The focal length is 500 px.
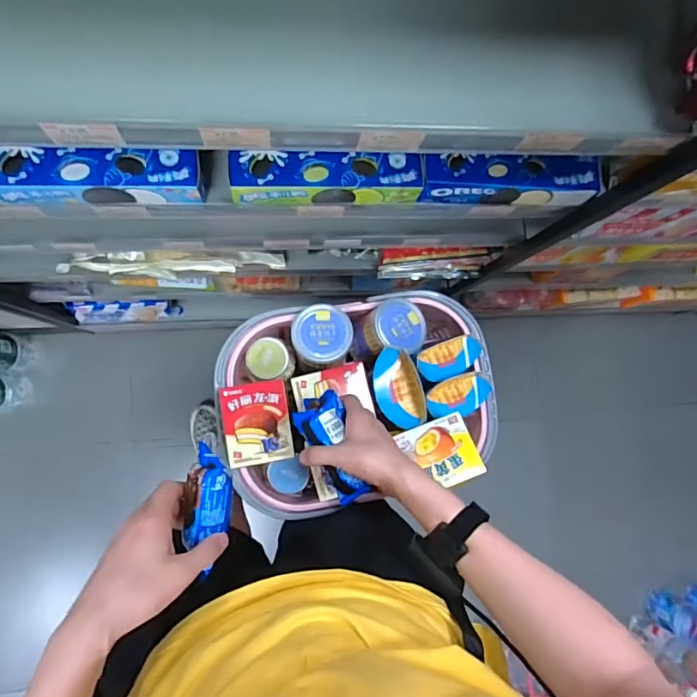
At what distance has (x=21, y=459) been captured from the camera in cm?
143.8

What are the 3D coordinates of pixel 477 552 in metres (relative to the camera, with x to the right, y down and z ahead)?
(0.121, 0.191, 0.468)

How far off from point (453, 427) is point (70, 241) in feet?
1.929

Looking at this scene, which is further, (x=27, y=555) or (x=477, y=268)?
(x=27, y=555)

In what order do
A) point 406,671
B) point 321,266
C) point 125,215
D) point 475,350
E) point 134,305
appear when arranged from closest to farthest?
point 406,671 < point 125,215 < point 475,350 < point 321,266 < point 134,305

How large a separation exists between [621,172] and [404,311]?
1.066 ft

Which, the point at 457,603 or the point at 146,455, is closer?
the point at 457,603

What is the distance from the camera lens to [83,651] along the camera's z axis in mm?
370

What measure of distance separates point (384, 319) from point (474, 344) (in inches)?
6.07

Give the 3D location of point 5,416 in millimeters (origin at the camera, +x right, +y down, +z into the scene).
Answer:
(-944, 188, 1377)

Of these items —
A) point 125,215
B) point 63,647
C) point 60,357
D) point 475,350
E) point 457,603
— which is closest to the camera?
point 63,647

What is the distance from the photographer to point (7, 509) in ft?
4.672

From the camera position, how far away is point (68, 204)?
1.800 ft

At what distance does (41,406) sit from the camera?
1.432 metres

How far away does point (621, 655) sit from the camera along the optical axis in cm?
38.8

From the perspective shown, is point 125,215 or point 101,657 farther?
point 125,215

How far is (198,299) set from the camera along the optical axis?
1.303m

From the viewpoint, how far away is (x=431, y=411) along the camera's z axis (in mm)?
727

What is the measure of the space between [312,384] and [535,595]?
38.7 cm

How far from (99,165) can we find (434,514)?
1.600 feet

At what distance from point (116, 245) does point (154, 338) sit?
0.786 m

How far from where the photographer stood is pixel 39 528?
1.472 metres

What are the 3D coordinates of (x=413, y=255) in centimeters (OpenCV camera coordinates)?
(11.4, -16.3, 87.8)
